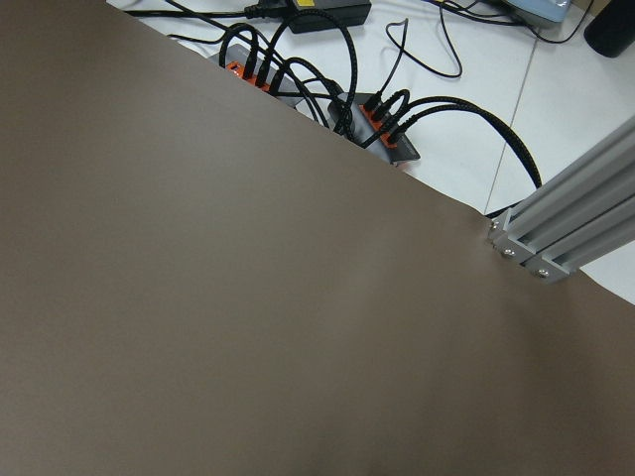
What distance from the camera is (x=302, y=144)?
383 mm

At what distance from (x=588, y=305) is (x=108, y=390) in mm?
375

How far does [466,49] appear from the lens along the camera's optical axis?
63.7cm

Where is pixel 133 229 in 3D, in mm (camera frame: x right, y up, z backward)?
(-123, 7, -308)

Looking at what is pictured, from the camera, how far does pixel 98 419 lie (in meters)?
0.25

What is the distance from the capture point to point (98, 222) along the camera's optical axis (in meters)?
0.30

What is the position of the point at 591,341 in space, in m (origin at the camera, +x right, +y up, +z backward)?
(0.225, -0.083, -0.378)

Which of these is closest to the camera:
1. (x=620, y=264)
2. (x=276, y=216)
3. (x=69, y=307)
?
(x=69, y=307)

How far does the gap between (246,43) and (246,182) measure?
0.731 ft

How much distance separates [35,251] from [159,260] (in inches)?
2.86

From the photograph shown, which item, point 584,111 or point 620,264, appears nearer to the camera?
point 620,264

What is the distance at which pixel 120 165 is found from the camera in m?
0.33

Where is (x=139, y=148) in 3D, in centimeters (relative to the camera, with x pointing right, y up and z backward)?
(-13.1, 6.8, -33.8)

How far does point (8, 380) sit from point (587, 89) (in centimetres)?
77.3

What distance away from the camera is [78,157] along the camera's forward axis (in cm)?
32.0

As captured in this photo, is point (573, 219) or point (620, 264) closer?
point (573, 219)

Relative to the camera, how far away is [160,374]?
27.2 cm

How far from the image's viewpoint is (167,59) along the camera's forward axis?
381 mm

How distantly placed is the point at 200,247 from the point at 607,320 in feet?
1.12

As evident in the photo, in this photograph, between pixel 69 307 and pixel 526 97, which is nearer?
pixel 69 307

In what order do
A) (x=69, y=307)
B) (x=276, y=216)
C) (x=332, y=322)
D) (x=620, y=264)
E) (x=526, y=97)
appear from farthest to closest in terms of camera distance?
1. (x=526, y=97)
2. (x=620, y=264)
3. (x=276, y=216)
4. (x=332, y=322)
5. (x=69, y=307)

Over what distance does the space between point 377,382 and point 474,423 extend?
72 mm

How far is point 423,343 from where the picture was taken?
332mm
